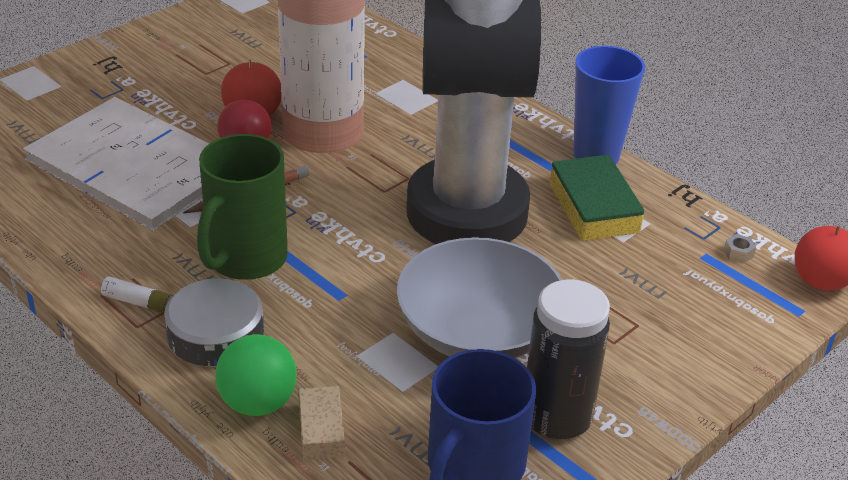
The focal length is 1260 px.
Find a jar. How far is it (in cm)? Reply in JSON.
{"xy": [567, 356], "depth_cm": 97.5}
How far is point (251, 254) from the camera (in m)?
1.164
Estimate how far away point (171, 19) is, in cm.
155.3
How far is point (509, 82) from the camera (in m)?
1.121
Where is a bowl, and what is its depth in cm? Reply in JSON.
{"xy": [474, 295], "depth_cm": 117.0}
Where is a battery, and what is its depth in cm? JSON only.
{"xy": [135, 294], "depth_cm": 113.7}
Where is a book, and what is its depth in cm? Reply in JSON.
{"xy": [125, 161], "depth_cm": 129.6}
